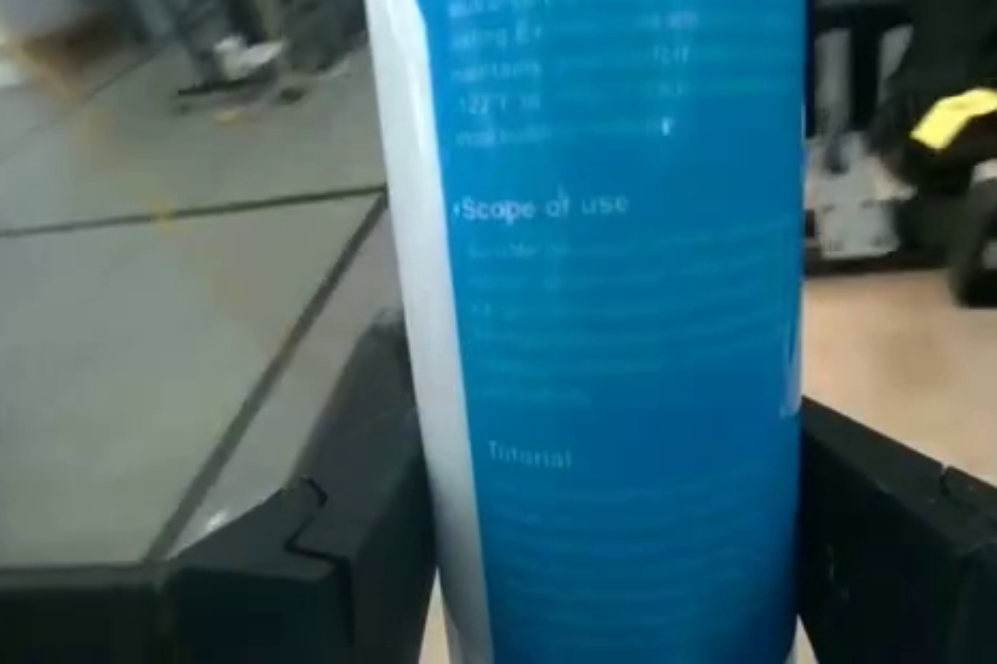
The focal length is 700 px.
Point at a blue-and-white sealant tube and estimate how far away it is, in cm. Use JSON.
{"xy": [587, 11], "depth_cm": 6.5}
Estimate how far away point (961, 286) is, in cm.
28.2
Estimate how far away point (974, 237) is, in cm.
26.5
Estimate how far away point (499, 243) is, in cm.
7.2
